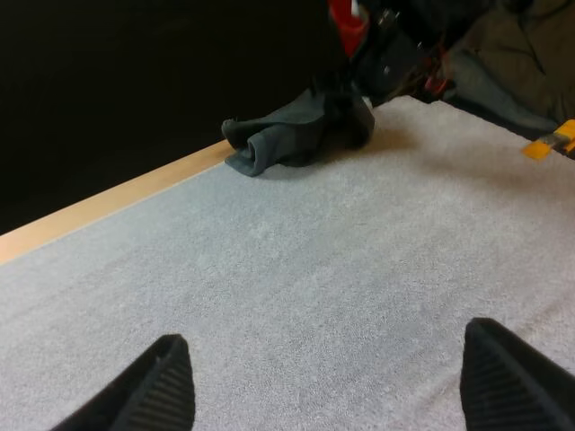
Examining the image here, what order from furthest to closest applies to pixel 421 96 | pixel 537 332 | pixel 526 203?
1. pixel 421 96
2. pixel 526 203
3. pixel 537 332

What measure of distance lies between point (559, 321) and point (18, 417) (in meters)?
0.49

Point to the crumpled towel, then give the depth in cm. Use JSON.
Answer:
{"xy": [287, 135], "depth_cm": 71.1}

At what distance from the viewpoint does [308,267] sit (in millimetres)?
589

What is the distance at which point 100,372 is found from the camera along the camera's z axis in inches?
19.68

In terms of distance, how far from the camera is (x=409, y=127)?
2.628ft

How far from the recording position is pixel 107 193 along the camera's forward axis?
0.71 m

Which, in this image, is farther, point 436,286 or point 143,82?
point 143,82

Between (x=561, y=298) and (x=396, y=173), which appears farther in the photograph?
(x=396, y=173)

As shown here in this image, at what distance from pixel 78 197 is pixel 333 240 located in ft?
1.17

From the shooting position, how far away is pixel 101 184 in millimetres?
749

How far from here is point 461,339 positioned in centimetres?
51.0

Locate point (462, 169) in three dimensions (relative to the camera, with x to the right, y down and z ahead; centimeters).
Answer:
(20.8, -7.3, 71.7)

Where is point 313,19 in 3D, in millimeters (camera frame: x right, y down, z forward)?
(17, -339, 906)

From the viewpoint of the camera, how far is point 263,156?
701mm

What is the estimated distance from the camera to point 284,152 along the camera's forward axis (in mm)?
721

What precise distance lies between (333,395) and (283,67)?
1.922ft

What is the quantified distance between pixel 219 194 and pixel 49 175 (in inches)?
9.38
